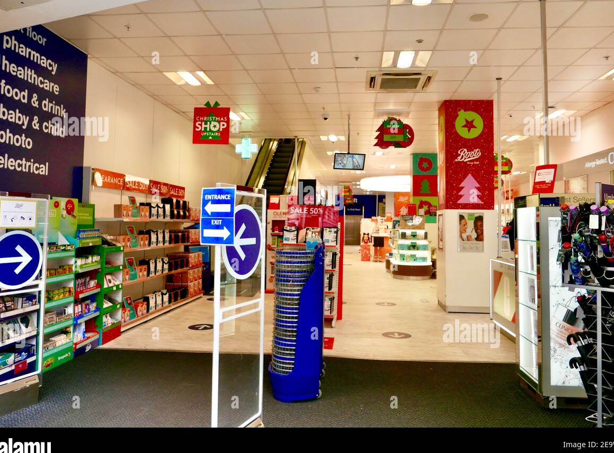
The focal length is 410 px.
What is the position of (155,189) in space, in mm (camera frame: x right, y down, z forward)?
(-2711, -657, 7373)

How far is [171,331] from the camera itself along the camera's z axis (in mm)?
6063

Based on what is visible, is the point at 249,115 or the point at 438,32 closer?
the point at 438,32

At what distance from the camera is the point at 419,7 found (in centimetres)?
442

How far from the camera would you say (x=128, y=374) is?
4330 millimetres

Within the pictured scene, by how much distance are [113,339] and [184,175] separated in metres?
4.42

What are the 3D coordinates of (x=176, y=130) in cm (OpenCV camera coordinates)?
(-277, -206, 874)

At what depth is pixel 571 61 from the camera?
18.8 ft

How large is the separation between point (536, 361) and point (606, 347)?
96 cm

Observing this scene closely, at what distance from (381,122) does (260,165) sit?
4211mm

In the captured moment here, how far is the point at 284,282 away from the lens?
12.2 feet

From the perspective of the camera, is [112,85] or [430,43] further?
[112,85]

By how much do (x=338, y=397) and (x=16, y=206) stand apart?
3.28 metres

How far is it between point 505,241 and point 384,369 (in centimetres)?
414

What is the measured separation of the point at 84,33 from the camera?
5.11 meters

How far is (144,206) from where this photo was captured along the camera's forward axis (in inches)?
266

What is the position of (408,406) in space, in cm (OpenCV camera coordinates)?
(89, 156, 357)

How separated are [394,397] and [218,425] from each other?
1716mm

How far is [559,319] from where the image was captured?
12.0 feet

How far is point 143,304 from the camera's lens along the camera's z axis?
6694 mm
